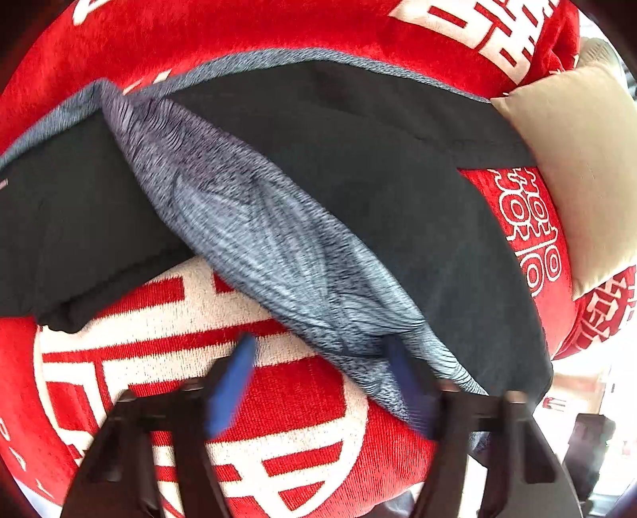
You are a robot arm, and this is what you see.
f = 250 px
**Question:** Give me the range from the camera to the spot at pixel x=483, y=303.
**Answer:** 138 mm.

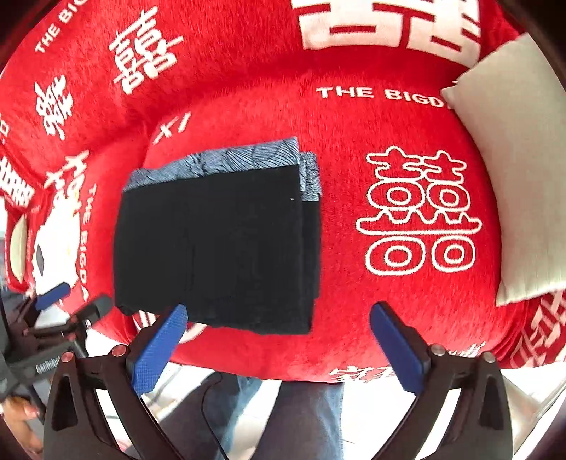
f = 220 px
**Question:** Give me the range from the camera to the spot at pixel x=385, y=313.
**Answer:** 95 mm.

